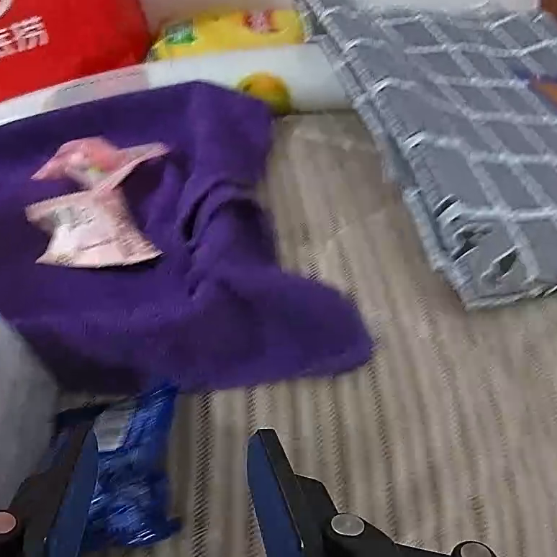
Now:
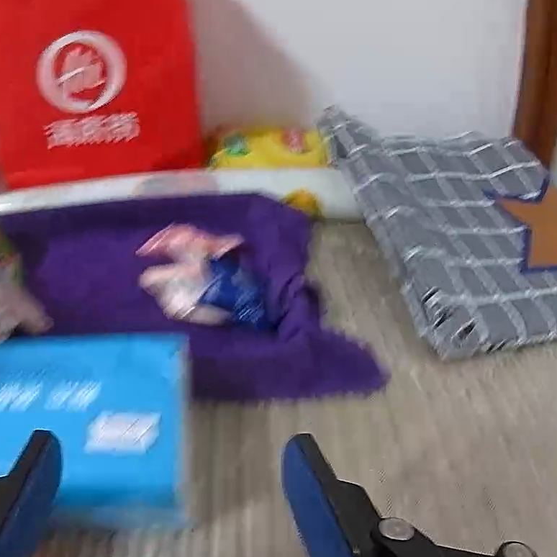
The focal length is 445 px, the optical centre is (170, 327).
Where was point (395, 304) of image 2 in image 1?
[398, 221]
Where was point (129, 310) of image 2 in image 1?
[15, 262]
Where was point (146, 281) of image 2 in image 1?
[34, 219]
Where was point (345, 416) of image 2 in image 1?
[297, 415]
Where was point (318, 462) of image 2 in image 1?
on the gripper
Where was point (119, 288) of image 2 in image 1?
[12, 234]
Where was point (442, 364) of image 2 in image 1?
[470, 317]
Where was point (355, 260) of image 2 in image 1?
[341, 161]
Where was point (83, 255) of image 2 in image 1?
out of view
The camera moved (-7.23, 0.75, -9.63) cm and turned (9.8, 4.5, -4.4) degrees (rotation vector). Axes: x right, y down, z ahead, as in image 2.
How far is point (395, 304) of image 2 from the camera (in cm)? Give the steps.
Same point in image 1: (398, 221)
Lens distortion: too large to triangulate
Estimated depth ≈ 31.3 cm
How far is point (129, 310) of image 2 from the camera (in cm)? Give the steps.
Same point in image 1: (15, 262)
Lens distortion: too large to triangulate
Estimated depth ≈ 32.3 cm
